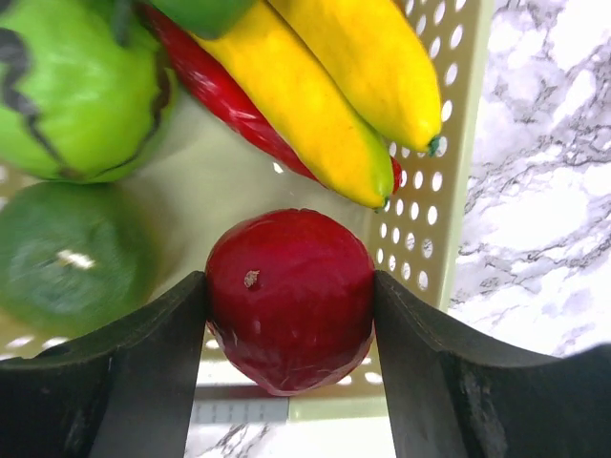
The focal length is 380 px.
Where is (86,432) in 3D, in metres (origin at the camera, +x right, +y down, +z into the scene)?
(-0.039, 0.035, 0.064)

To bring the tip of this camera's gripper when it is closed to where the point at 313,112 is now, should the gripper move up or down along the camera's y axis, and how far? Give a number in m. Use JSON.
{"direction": "up", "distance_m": 0.065}

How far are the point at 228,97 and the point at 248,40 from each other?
31 mm

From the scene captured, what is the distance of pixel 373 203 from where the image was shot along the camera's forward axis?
13.6cm

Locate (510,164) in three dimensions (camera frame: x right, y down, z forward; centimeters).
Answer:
(13.4, -4.4, 24.6)

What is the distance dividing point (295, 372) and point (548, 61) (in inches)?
9.87

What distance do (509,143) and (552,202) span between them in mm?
55

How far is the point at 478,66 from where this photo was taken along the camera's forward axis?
5.65 inches

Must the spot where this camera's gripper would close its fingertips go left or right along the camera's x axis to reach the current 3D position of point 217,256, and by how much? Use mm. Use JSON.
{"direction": "left", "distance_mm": 26}

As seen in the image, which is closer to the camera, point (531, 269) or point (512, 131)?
point (512, 131)

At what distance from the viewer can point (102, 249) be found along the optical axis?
0.152 meters

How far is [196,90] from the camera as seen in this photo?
0.178m

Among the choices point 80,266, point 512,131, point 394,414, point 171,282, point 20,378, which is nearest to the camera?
point 20,378

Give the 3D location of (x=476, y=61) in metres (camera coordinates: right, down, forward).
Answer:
(0.065, -0.065, 0.143)

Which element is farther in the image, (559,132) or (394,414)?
(559,132)

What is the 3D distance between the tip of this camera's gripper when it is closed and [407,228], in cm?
7.0

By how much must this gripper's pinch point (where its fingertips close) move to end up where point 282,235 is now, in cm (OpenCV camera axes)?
(-0.3, -1.8, -2.2)

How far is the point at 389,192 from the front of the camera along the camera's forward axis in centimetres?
13.6

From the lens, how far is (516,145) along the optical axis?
9.63 inches

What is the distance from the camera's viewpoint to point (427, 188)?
0.170 meters

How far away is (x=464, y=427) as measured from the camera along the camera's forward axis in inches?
2.48

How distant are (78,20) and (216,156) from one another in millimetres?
94

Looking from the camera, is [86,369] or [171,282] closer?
[86,369]

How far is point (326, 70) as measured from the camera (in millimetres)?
142

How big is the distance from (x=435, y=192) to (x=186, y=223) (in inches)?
5.27

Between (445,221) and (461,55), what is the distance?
0.220ft

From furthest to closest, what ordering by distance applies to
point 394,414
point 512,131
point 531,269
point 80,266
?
point 531,269, point 512,131, point 80,266, point 394,414
